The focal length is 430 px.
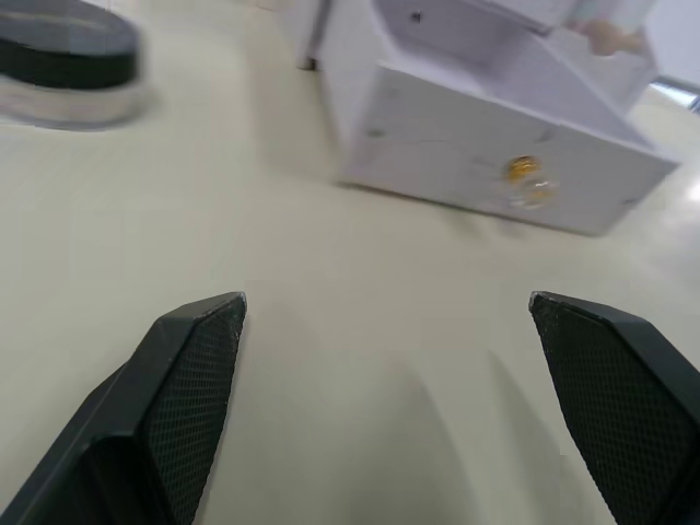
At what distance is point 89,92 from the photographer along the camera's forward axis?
14.4 cm

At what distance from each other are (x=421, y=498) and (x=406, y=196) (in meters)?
0.12

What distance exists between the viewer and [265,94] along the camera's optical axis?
0.660 feet

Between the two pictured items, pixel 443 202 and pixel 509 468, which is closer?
pixel 509 468

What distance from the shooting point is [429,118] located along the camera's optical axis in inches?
6.30

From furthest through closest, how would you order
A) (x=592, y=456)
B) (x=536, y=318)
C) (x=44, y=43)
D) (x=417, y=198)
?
(x=417, y=198) > (x=44, y=43) > (x=536, y=318) > (x=592, y=456)

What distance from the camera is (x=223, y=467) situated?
0.08m

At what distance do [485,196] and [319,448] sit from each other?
0.14m

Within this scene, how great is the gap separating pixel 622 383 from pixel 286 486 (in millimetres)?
63

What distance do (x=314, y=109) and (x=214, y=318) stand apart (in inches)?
6.00

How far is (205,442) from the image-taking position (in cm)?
7.4

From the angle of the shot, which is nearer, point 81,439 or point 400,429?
point 81,439

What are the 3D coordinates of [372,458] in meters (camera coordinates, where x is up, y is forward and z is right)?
(-0.043, 0.094, 0.005)

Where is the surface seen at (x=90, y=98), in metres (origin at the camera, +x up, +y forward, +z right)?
(0.056, 0.145, -0.088)

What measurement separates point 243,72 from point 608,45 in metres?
0.27

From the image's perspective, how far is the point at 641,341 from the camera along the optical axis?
2.71 inches

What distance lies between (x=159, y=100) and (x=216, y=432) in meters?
0.14

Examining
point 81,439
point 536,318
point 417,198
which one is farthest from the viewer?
point 417,198

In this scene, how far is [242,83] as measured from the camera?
201mm

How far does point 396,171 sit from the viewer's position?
175 mm

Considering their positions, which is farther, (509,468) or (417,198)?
(417,198)

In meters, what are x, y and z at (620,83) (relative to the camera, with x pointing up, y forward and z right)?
(0.141, 0.334, 0.216)

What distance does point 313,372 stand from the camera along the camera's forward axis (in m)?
0.10
